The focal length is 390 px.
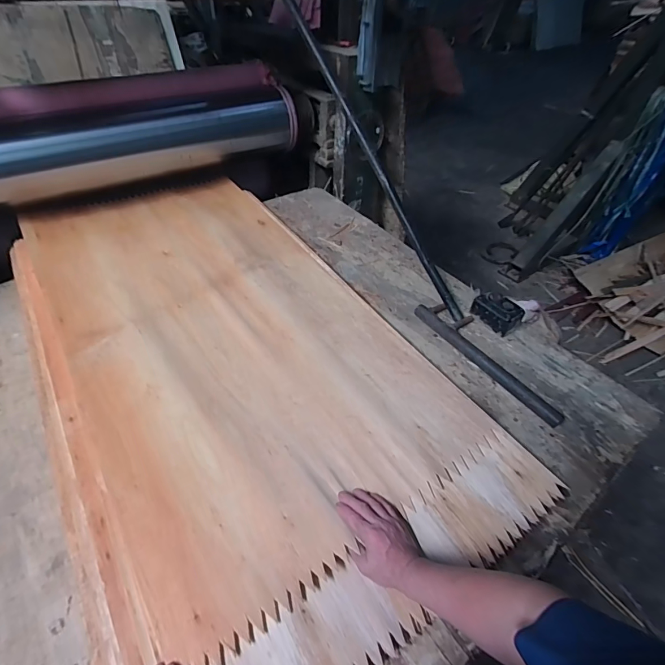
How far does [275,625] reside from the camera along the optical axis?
513 mm

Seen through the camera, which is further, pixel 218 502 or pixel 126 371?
pixel 126 371

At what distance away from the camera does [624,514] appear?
4.525 ft

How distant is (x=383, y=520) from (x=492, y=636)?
8.32 inches

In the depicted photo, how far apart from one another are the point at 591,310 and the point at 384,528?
2062 mm

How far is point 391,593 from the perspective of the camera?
0.554 m

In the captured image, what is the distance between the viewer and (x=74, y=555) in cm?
57.4

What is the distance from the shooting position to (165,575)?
21.33 inches

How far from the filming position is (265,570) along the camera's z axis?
1.820 feet

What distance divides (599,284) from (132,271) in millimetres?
2297

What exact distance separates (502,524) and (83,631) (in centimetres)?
62.3

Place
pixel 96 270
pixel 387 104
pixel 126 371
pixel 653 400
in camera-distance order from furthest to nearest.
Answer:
1. pixel 653 400
2. pixel 387 104
3. pixel 96 270
4. pixel 126 371

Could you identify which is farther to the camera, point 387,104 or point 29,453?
point 387,104

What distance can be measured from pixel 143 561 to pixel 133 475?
13.7 centimetres

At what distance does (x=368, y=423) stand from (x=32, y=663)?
57.8 cm

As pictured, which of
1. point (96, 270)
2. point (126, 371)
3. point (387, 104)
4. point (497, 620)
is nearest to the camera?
point (497, 620)

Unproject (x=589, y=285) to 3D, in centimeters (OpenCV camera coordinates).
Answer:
(140.2, -25.8, 210.8)

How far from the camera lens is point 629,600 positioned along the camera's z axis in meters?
1.209

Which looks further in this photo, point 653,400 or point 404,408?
point 653,400

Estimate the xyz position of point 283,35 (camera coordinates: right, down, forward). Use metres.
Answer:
(-0.199, -1.196, 1.556)

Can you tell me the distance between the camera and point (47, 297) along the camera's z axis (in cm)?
89.2

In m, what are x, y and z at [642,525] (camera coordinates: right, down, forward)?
(1.083, 0.674, 1.349)

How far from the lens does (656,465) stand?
1.525 meters
